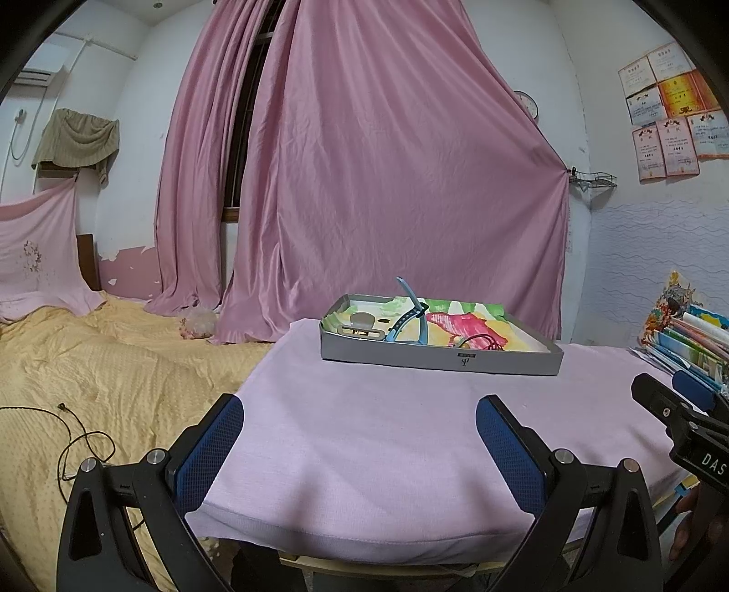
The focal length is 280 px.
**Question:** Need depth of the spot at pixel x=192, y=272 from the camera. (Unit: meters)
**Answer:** approx. 1.418 meters

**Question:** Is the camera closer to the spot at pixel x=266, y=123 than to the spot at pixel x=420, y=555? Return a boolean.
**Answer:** false

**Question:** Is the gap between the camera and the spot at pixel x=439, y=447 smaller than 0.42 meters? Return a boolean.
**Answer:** true

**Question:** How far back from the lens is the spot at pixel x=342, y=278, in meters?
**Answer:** approx. 1.143 meters

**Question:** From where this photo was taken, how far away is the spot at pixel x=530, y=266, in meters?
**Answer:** approx. 1.102 meters

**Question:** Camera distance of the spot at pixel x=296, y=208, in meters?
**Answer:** approx. 1.081 meters

